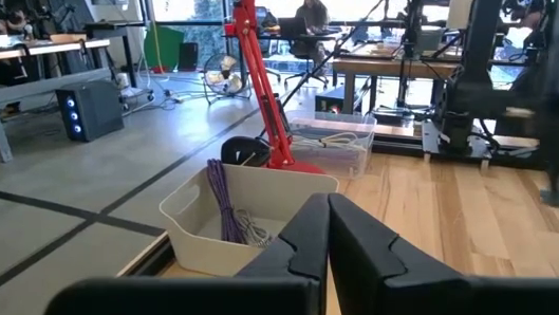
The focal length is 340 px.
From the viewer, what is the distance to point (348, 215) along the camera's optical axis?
0.09 meters

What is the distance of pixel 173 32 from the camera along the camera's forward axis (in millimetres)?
5068

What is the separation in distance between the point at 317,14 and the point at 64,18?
2.50 meters

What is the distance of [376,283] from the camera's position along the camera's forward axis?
60mm

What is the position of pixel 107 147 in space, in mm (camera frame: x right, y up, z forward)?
(-1510, 90, 3078)

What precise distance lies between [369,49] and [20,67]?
119.54 inches

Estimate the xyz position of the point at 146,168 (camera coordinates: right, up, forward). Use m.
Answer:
(-1.003, -0.083, 2.641)

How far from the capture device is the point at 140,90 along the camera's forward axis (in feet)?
13.60

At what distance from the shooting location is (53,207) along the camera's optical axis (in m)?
2.18

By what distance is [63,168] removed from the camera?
2694 mm

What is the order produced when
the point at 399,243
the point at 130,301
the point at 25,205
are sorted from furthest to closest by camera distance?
the point at 25,205 → the point at 399,243 → the point at 130,301

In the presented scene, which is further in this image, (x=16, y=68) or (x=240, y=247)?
(x=16, y=68)

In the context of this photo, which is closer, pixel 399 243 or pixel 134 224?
pixel 399 243

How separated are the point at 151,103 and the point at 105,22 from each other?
1004mm

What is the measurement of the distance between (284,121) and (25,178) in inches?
107.57

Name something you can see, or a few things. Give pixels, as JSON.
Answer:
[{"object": "dark purple cable", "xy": [225, 203]}]

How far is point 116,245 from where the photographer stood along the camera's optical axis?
5.948ft

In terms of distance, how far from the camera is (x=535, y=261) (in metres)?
0.41
